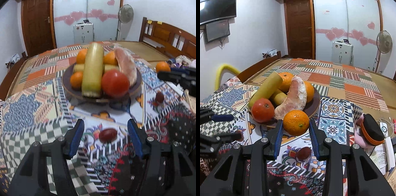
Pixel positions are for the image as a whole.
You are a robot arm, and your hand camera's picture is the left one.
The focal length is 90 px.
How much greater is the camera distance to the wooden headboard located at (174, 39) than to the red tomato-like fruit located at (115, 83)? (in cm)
61.3
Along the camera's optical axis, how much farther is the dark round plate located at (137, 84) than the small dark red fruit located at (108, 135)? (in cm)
6.3
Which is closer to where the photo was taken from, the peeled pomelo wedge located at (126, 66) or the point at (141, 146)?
point at (141, 146)
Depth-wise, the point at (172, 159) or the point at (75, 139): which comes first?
point at (172, 159)
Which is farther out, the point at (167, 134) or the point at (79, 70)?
point at (79, 70)
